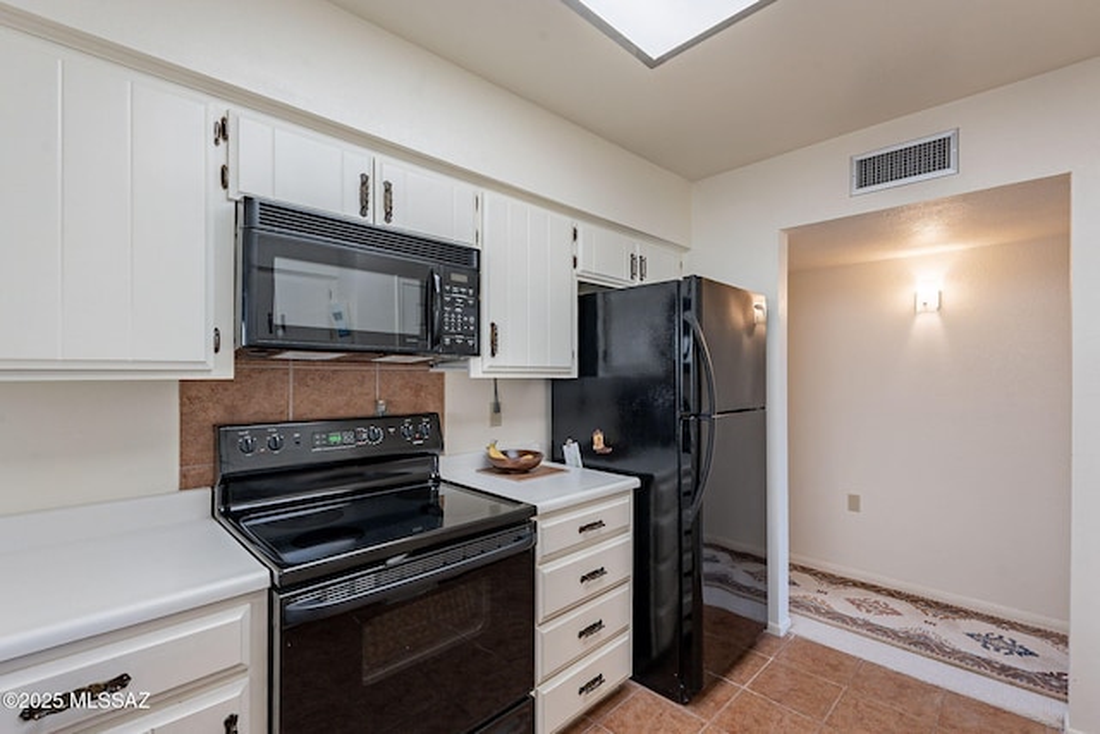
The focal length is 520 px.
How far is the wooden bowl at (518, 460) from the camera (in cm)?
221.7
